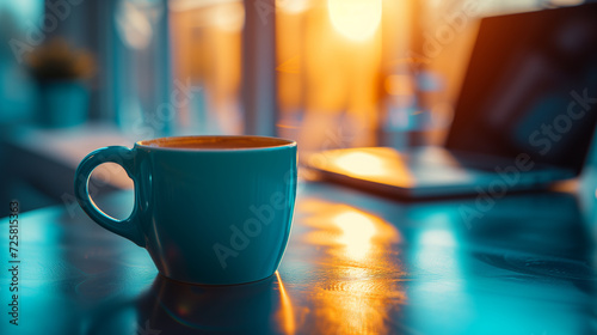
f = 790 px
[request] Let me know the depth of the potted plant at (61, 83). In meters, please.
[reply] 2.076 m.
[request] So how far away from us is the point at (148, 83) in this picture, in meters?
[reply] 2.680 m.
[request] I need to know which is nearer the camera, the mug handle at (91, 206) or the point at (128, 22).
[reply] The mug handle at (91, 206).
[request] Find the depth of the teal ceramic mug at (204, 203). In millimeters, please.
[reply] 401 mm.
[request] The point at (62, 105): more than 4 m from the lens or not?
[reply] Nope.
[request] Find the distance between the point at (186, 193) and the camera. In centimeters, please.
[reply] 40.1 cm.
